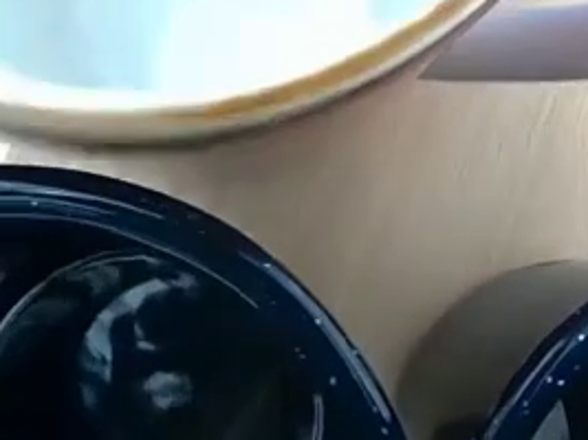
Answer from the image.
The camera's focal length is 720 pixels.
Q: What distance separates pixel 419,295 from the camera?
A: 17.4 centimetres
Q: Pixel 518,93 — depth?
A: 17.6 centimetres
Q: Quick one: depth of pixel 494,322?
A: 17.0 centimetres
Q: What's the camera's distance to pixel 366,104?
A: 17.6 centimetres
Q: Tell me how far into the scene pixel 474,181 sits, measured from the camera.
A: 17.5 centimetres
Q: Now find how far pixel 419,295 is from pixel 518,93.
A: 5.7 centimetres
Q: Compute the depth of pixel 448,438 in camera coordinates.
A: 17.1 centimetres
Q: Work out how far pixel 346,152 is from the camera's viewpoint.
A: 17.6 centimetres
